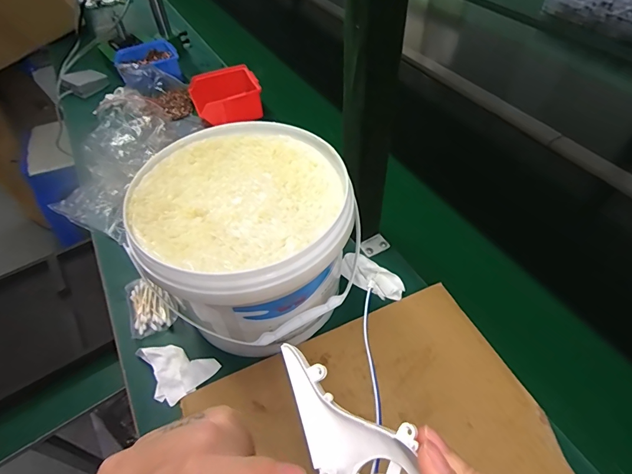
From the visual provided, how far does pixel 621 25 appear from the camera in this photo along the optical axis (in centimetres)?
99.4

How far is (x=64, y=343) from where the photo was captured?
74.9 centimetres

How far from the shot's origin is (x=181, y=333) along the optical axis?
50.2 centimetres

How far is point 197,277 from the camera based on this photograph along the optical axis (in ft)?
1.066

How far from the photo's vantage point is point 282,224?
0.388 meters

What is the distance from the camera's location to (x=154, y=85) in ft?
2.582

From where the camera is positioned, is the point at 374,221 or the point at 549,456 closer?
the point at 549,456

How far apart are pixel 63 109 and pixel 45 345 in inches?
22.53

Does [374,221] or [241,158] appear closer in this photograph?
[241,158]

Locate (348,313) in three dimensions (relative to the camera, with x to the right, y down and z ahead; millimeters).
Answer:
(41, 99, 495)

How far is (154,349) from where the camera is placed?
1.520ft

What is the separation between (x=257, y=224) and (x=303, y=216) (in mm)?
48

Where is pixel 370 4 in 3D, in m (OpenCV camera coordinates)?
(0.049, -0.208, 0.343)

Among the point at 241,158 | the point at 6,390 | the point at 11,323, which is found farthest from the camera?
the point at 11,323

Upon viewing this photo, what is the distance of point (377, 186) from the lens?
50.3 centimetres

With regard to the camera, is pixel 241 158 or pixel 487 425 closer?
pixel 487 425

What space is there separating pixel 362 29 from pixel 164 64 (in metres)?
0.702

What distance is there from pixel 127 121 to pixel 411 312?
1.994 ft

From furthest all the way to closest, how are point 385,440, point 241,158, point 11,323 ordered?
1. point 11,323
2. point 241,158
3. point 385,440

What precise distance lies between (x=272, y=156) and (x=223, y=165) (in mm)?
59

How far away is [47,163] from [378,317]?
1.277 meters

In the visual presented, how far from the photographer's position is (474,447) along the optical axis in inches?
15.44

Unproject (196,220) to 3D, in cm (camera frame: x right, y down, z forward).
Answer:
(-12.5, -1.8, 40.4)
